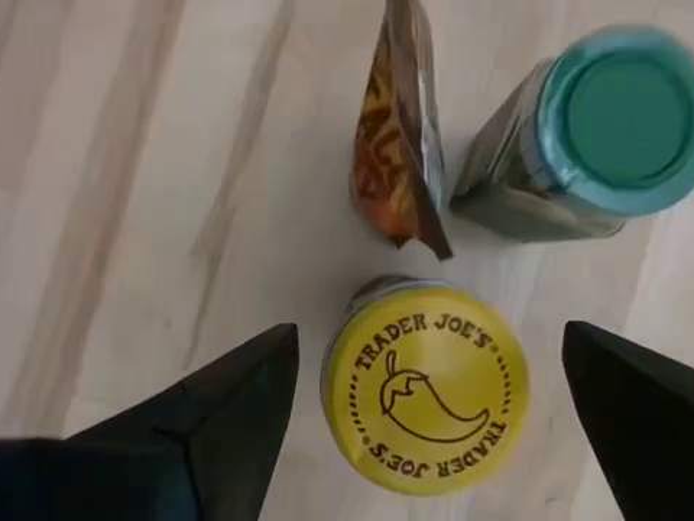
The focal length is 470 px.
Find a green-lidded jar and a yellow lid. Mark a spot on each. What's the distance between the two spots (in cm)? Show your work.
Green-lidded jar: at (593, 146), depth ≈ 10.9 cm
Yellow lid: at (427, 369), depth ≈ 10.6 cm
Gap in the image plane ≈ 6.4 cm
Depth gap = 10.9 - 10.6 = 0.3 cm
Straight-line distance = √(gap in the image plane² + depth gap²) = √(6.4² + 0.3²) = 6.4 cm
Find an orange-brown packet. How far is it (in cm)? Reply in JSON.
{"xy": [401, 172], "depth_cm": 10.9}
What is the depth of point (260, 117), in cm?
21.0
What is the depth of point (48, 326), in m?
0.21
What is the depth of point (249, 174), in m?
0.21
